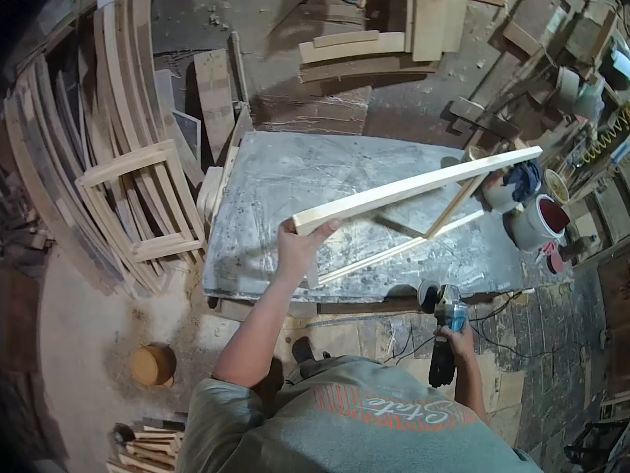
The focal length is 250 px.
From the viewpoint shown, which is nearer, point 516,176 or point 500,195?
point 516,176

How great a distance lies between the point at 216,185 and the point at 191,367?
785 millimetres

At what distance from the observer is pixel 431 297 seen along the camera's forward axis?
54.1 cm

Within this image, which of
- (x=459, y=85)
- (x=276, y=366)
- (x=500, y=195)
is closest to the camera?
(x=500, y=195)

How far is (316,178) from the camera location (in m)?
0.828

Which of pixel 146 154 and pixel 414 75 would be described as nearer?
pixel 146 154

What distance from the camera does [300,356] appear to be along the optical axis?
118.8 cm

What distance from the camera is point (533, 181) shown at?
571 millimetres

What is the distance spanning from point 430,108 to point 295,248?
1020mm

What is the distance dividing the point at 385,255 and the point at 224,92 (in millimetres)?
892

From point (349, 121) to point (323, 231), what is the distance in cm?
89.8

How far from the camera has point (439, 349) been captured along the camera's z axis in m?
0.463

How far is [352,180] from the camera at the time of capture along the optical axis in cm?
83.0

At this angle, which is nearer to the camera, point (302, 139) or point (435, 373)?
point (435, 373)

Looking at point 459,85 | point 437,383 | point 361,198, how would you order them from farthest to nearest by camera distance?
point 459,85 > point 437,383 > point 361,198

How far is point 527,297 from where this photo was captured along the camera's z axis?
125.2cm

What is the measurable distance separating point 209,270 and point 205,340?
463 mm

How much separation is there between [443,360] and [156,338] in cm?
112.6

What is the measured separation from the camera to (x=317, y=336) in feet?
4.125

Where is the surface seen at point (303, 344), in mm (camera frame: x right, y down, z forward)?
(-73, 588, 1247)

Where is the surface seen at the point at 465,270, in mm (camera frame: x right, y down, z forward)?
(488, 112, 687)

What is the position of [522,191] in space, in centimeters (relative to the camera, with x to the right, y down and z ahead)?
(70.2, -16.0, 60.6)

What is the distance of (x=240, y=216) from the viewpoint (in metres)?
0.769
